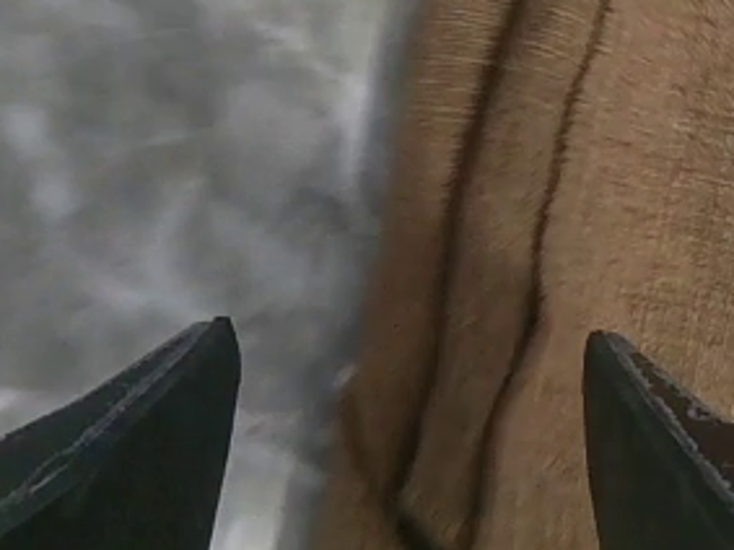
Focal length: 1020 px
Question: Point (320, 426) — depth? Tell me briefly.
Answer: Point (320, 426) lies at roughly 17.7 cm from the camera.

Question: Range to point (359, 6)? Tell me briefly.
Answer: The camera sees point (359, 6) at a depth of 16.5 cm.

Question: i need the depth for point (97, 483)
Tell me briefly.
Answer: The camera's distance to point (97, 483) comes out to 9.7 cm.

Question: How far is point (411, 9) from where the picture was taken? Use a full sentence.
Answer: Seen from the camera, point (411, 9) lies at a depth of 16.7 cm.

Question: Quick one: depth of point (405, 437)? Tell me briefly.
Answer: Point (405, 437) sits 17.1 cm from the camera.

Question: Report the depth value at point (398, 514). Use a full sentence.
Answer: The estimated depth of point (398, 514) from the camera is 16.9 cm.

Question: For this image, determine the depth of point (188, 408). Use a full sentence.
Answer: From where the picture was taken, point (188, 408) is about 12.7 cm away.

Question: Estimate the real-world distance between point (188, 408) and point (320, 426). Tell me briefly.
Answer: The distance of point (188, 408) from point (320, 426) is about 5.3 cm.

